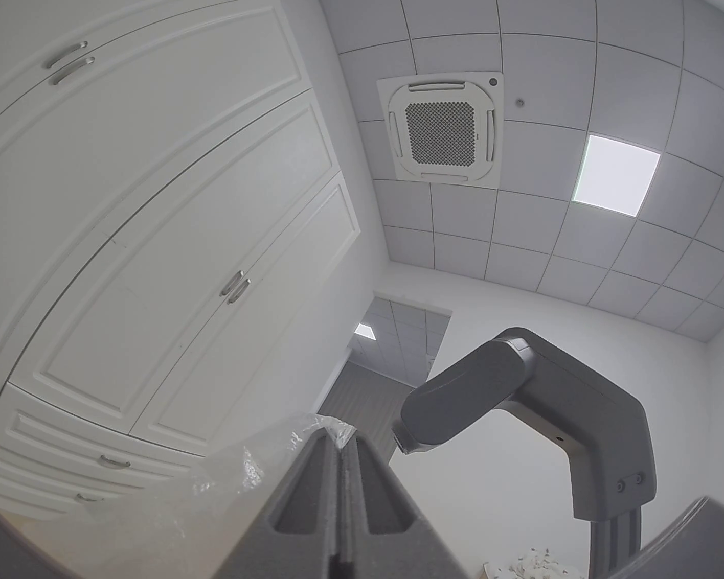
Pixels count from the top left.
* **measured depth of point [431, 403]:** 14.1 cm
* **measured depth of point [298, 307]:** 116.8 cm
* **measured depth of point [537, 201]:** 185.9 cm
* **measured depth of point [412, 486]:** 185.3 cm
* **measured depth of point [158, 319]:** 61.8 cm
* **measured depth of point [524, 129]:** 150.2 cm
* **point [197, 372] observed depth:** 76.6 cm
